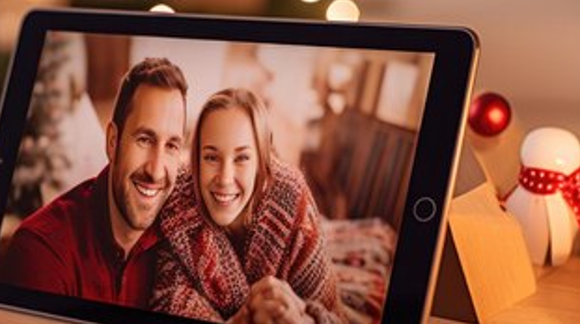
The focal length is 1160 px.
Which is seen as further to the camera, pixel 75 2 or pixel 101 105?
pixel 75 2

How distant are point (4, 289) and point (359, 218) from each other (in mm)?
221

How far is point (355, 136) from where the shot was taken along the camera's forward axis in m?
0.62

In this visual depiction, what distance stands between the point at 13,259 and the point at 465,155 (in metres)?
0.30

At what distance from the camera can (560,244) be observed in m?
0.76

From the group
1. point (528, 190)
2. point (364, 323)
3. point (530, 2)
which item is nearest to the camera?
point (364, 323)

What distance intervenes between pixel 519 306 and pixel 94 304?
0.82 feet

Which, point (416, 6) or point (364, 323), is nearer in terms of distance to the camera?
point (364, 323)

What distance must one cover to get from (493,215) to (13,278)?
0.29m

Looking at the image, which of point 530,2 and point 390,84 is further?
point 530,2

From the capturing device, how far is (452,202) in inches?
26.0

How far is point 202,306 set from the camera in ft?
2.04

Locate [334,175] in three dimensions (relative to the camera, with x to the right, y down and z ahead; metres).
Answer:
(0.02, 0.01, 0.62)

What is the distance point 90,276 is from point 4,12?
131 cm

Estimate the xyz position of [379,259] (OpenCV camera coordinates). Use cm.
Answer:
(5, 5, 60)

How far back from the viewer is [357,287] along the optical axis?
59 centimetres

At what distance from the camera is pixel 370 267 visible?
0.60 metres

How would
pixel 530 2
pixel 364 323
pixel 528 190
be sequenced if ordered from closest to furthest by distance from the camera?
1. pixel 364 323
2. pixel 528 190
3. pixel 530 2

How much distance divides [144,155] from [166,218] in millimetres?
41

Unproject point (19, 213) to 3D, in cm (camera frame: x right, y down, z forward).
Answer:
(-16, 3, 69)

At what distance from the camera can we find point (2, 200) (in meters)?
0.70

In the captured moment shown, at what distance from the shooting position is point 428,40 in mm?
623

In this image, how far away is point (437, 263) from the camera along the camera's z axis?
590mm
